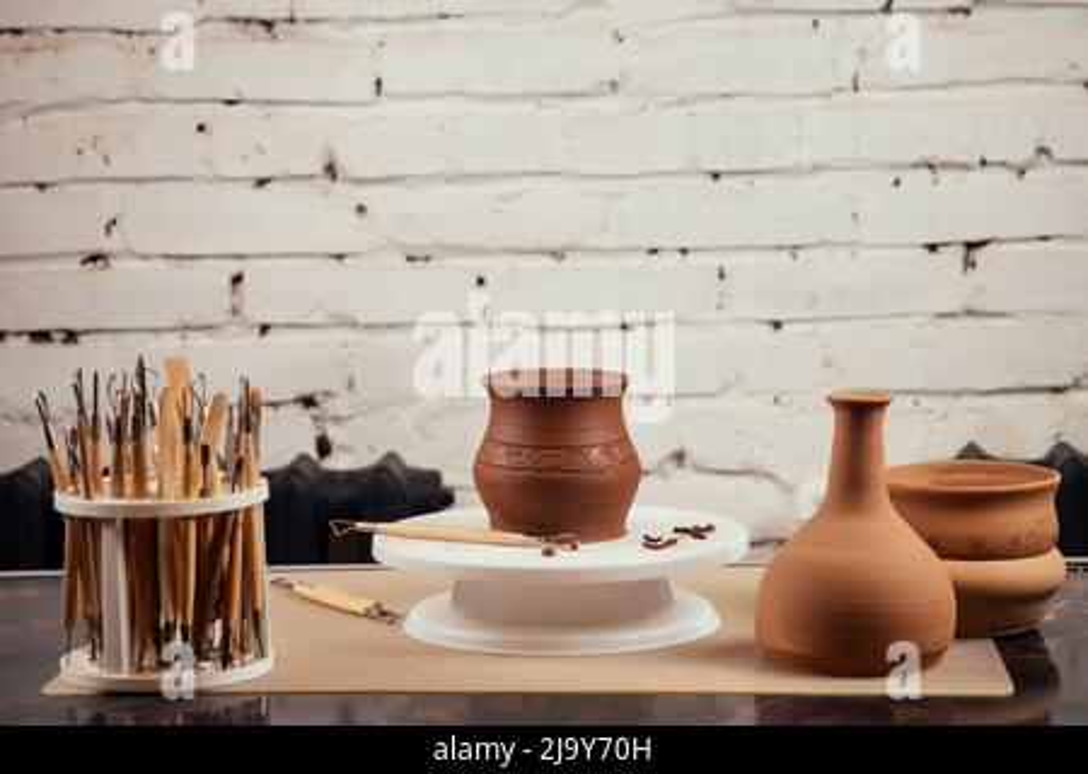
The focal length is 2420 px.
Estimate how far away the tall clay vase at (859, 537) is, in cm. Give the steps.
Edges: (859, 389), (858, 677)
True size across the view ≈ 19.4 cm
Apparent size = √((859 − 858)² + (677 − 389)²) = 288 px
Distance = focal length × true size / apparent size = 2420 × 19.4 / 288 = 163.0 cm
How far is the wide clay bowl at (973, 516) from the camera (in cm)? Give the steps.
Edges: (886, 482), (1060, 482)
True size across the view ≈ 12.6 cm
Apparent size = 1060 − 886 = 174 px
Distance = focal length × true size / apparent size = 2420 × 12.6 / 174 = 175.2 cm
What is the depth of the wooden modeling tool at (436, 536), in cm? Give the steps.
Edges: (331, 527), (541, 539)
True size across the view ≈ 15.1 cm
Apparent size = √((541 − 331)² + (539 − 527)²) = 210 px
Distance = focal length × true size / apparent size = 2420 × 15.1 / 210 = 174.0 cm
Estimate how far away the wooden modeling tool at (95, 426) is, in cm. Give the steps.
Edges: (96, 371), (95, 496)
True size across the view ≈ 8.4 cm
Apparent size = √((96 − 95)² + (496 − 371)²) = 125 px
Distance = focal length × true size / apparent size = 2420 × 8.4 / 125 = 162.6 cm
